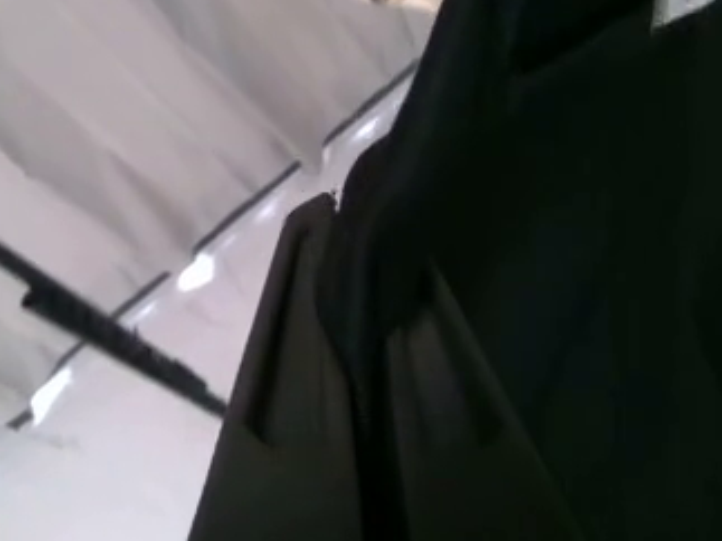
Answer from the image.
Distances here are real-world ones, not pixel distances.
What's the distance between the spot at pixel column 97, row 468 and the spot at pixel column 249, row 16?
101.1 centimetres.
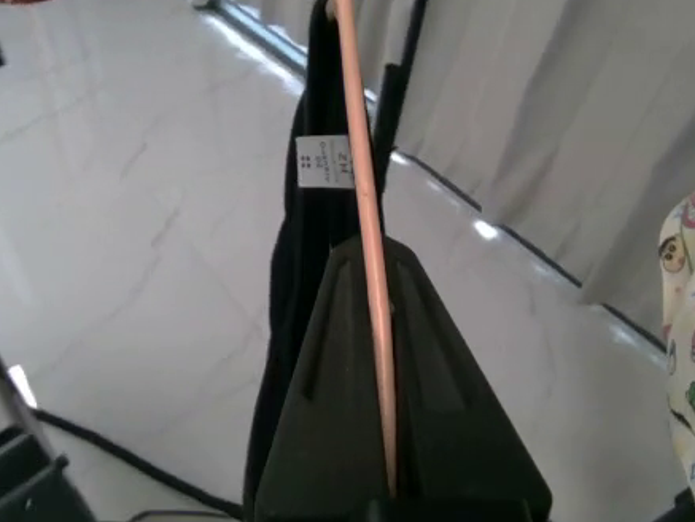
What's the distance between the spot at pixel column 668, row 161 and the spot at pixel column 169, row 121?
162.6 centimetres.
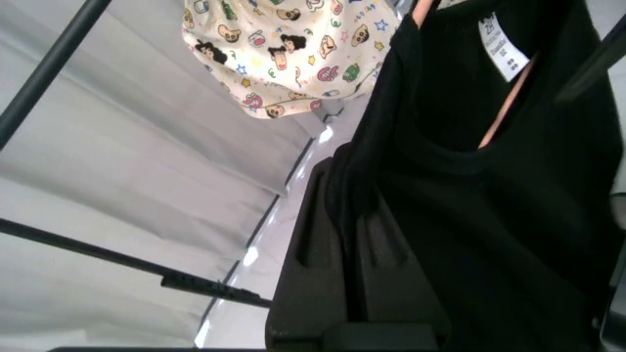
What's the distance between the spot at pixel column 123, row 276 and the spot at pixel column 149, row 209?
32.8 centimetres.
